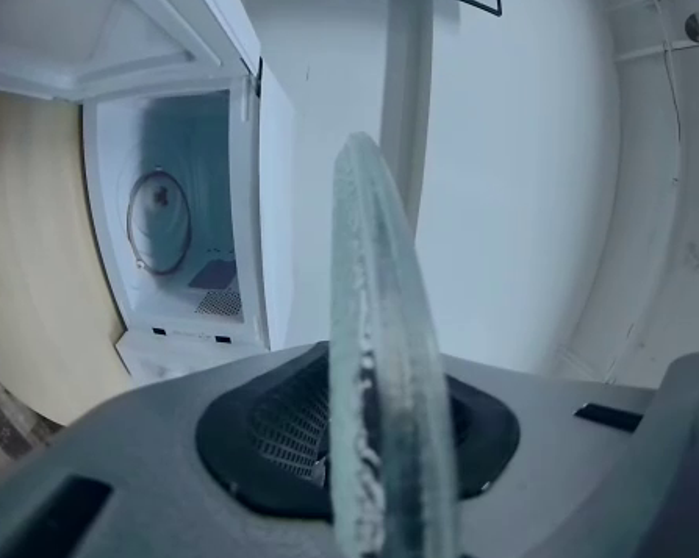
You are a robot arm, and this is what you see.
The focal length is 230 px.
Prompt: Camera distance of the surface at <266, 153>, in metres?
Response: about 0.213 metres

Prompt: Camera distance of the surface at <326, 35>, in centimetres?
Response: about 67.3 centimetres

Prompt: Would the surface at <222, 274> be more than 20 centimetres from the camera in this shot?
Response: yes

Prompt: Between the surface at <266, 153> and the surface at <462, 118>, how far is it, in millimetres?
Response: about 956 millimetres

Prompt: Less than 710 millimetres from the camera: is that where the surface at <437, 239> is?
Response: no

